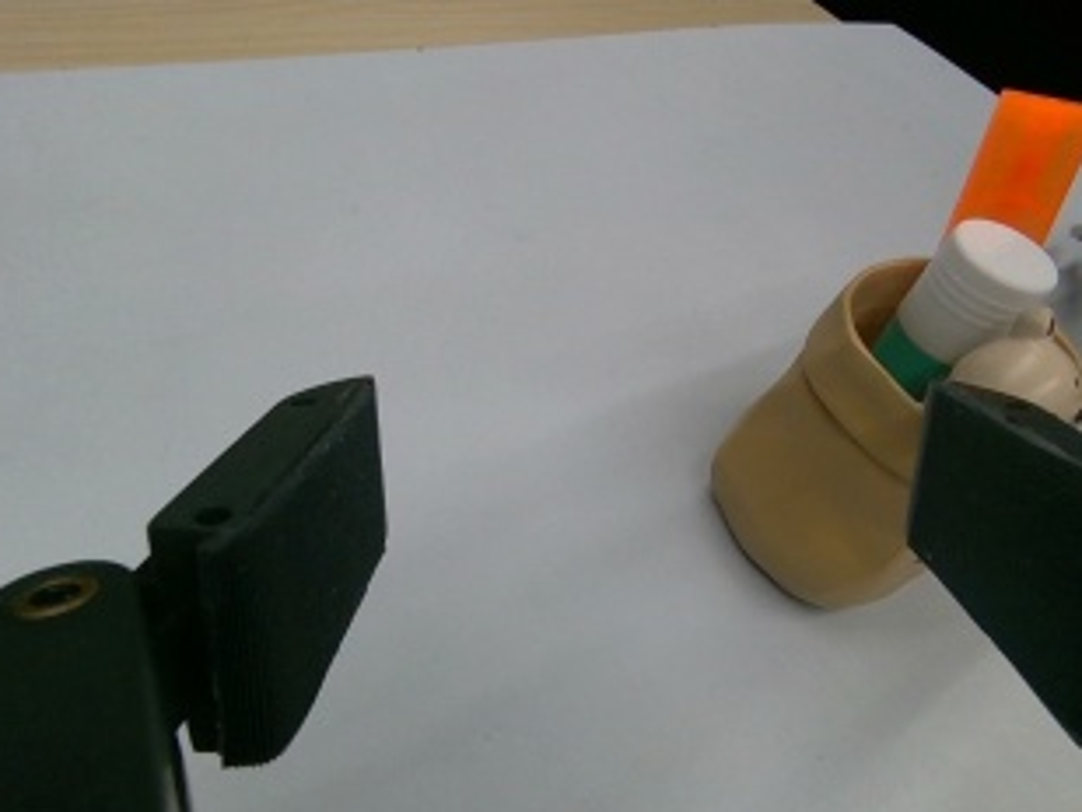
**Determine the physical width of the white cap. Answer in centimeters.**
2.2 centimeters

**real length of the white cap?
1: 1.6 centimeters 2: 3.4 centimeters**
2

